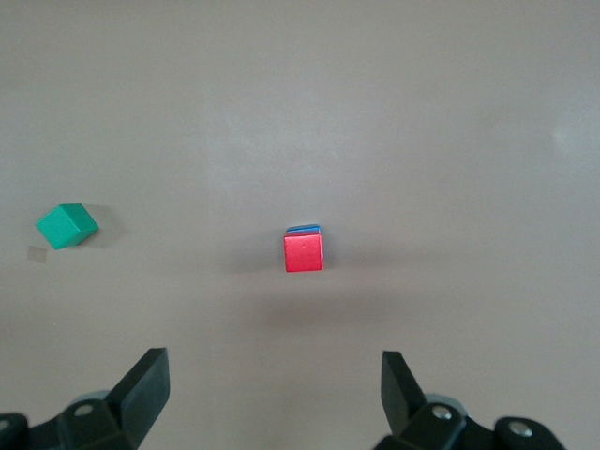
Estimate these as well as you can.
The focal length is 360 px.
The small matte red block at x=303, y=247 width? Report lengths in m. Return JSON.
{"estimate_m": 0.049}

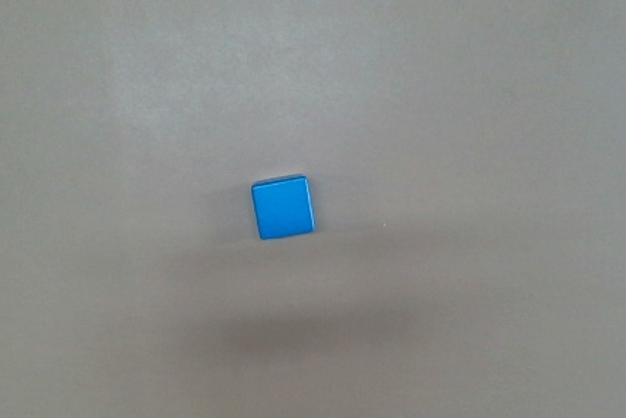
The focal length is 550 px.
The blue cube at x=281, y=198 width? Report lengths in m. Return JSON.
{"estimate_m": 0.049}

